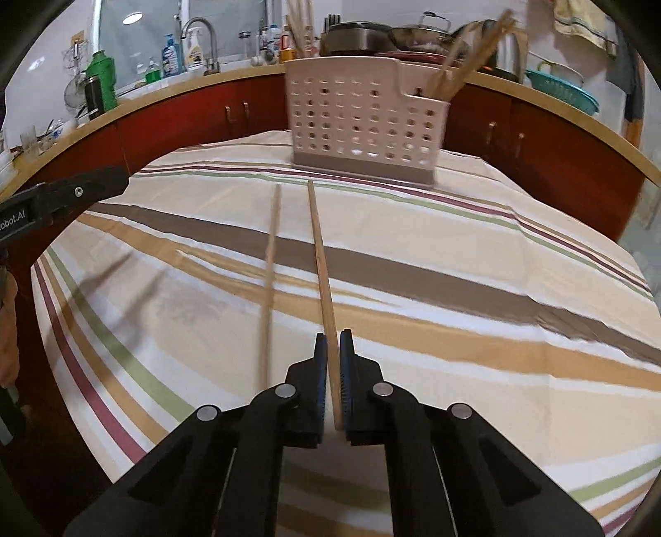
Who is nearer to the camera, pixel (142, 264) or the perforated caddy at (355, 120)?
pixel (142, 264)
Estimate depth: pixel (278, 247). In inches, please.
7.6
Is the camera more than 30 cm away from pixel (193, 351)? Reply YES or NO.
NO
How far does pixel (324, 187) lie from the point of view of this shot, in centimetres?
26.4
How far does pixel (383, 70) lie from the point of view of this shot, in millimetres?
184
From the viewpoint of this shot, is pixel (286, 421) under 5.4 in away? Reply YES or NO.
YES
